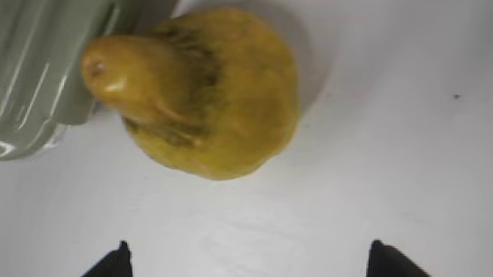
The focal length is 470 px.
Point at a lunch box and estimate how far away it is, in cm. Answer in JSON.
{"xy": [28, 49], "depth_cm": 18.3}
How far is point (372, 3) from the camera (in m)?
0.21
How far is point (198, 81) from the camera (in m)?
0.16
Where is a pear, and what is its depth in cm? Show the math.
Location: (212, 88)
Endpoints: (175, 19), (220, 179)
Size in the image = sqrt((220 - 175)^2 + (179 - 19)^2) = 166 px
Actual size: about 6.3 cm
Depth = focal length * actual size / size in the image = 470 * 6.3 / 166 = 17.8 cm
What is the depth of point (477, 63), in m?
0.20
